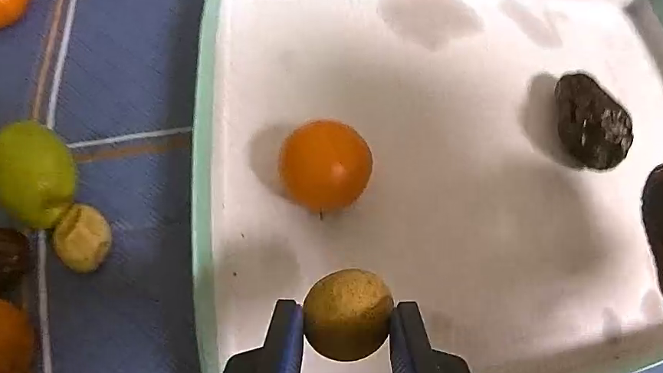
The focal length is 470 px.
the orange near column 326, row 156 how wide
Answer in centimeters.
That'd be about 3.5 cm.
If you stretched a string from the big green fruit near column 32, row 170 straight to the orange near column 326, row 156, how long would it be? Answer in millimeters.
approx 115 mm
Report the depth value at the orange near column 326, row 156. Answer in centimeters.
Maybe 17.0 cm.
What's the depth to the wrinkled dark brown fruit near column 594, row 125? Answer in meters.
Roughly 0.192 m.
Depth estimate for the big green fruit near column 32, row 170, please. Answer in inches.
The camera is 6.1 in from the big green fruit near column 32, row 170.
